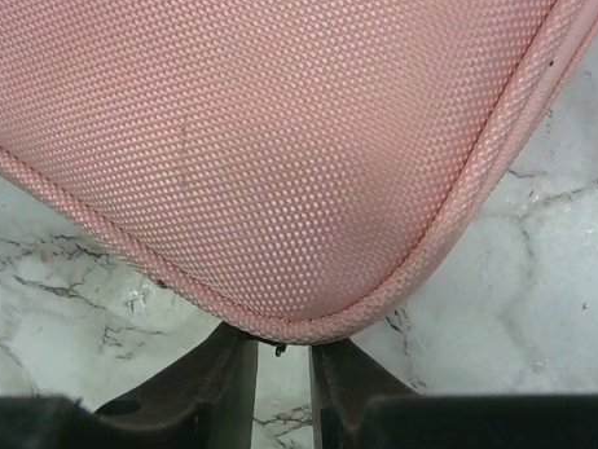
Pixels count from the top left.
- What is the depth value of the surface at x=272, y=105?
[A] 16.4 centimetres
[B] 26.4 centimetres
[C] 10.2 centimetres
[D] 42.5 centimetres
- [C] 10.2 centimetres
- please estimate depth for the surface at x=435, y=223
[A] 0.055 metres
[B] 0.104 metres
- [B] 0.104 metres
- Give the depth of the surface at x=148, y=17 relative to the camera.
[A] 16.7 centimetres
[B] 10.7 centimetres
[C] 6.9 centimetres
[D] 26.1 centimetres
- [B] 10.7 centimetres
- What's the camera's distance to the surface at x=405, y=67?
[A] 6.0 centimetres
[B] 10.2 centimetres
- [B] 10.2 centimetres
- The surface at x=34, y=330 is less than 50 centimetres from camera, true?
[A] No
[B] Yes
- [B] Yes
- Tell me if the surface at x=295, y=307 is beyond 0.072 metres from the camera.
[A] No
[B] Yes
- [B] Yes
